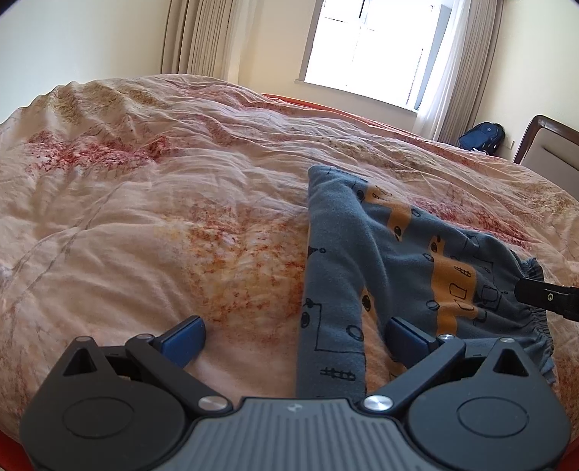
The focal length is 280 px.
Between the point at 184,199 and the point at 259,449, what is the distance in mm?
200

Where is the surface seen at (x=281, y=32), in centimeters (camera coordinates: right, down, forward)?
(-8.7, -190.1, 214.1)

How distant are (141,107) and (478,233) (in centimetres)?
50.0

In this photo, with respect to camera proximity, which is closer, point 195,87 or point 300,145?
point 300,145

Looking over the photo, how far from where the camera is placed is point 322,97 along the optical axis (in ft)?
8.091

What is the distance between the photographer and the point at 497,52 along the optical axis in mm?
1827

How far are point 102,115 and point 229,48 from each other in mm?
2291

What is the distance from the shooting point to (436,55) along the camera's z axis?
2468mm

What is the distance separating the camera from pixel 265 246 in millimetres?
189

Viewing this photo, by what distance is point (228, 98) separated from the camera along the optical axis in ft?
1.784

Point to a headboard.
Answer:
[558, 150]

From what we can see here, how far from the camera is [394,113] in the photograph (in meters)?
2.529

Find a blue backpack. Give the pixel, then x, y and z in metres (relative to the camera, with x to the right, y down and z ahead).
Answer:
(482, 136), at (1.711, -0.919, 1.979)

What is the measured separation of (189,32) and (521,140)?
115.07 inches

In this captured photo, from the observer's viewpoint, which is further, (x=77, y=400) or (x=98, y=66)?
(x=98, y=66)

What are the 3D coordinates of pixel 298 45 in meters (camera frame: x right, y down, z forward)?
(0.069, -1.785, 2.212)

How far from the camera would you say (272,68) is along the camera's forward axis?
234.0cm

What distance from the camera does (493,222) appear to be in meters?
0.343
